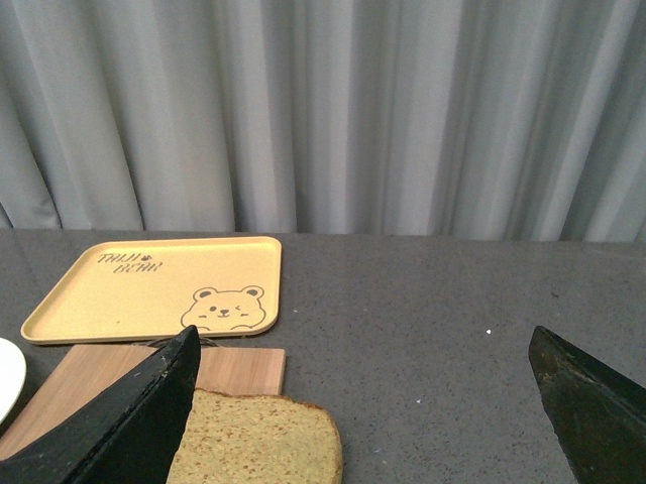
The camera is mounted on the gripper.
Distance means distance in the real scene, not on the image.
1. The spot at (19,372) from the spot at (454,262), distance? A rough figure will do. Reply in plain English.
The spot at (19,372) and the spot at (454,262) sit about 0.57 m from each other.
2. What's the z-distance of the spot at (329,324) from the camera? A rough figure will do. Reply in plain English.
The range from the camera to the spot at (329,324) is 0.50 m.
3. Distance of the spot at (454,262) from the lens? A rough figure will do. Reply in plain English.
The spot at (454,262) has a depth from the camera of 0.63 m.
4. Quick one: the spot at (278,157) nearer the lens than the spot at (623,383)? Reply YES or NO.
NO.
